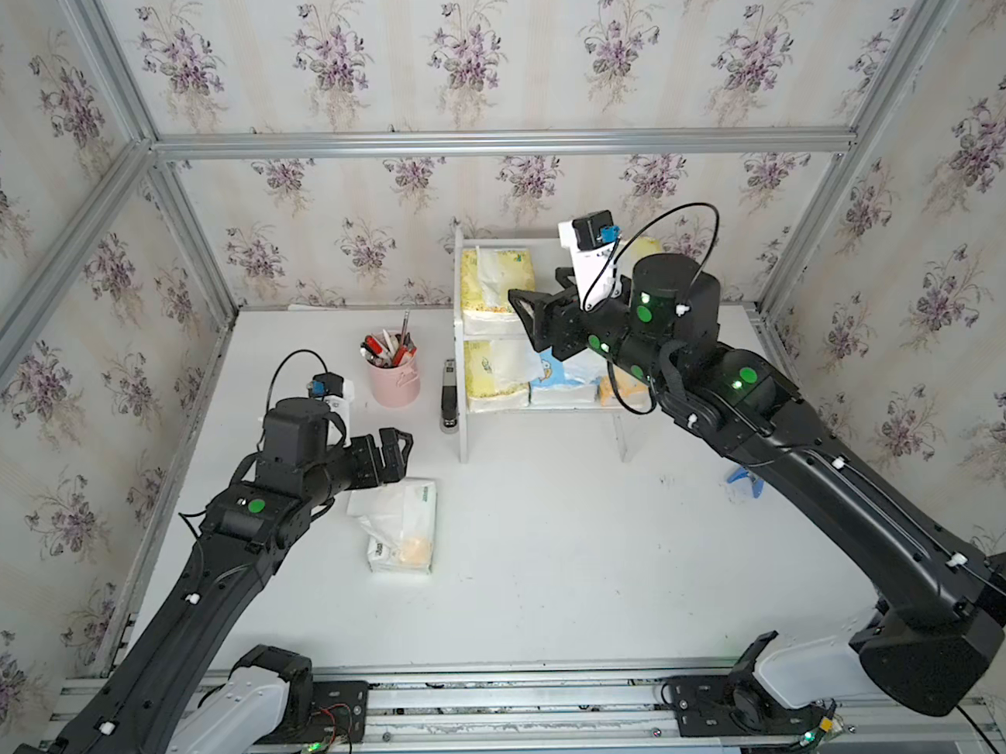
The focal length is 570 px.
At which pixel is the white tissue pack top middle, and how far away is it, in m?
(397, 518), 0.871 m
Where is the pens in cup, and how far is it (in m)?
(386, 351), 1.022 m
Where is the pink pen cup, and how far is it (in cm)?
(393, 387), 100.9 cm
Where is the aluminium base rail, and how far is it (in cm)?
(451, 731), 73.4 cm
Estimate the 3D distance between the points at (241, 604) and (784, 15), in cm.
104.7
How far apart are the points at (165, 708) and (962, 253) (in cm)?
106.9
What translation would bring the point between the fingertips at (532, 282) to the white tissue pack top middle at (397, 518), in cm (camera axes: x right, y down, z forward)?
-18.8, 33.2, 21.9
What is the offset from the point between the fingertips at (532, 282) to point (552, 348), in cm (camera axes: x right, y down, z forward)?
1.4, 7.7, -6.7
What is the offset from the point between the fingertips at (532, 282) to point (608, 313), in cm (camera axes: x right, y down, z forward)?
6.5, 4.4, -9.8
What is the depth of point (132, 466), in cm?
94.2
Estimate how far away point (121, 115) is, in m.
0.888
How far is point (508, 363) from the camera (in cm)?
87.3
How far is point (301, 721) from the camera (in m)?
0.666
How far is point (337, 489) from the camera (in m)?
0.649
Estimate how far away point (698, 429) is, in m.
0.474
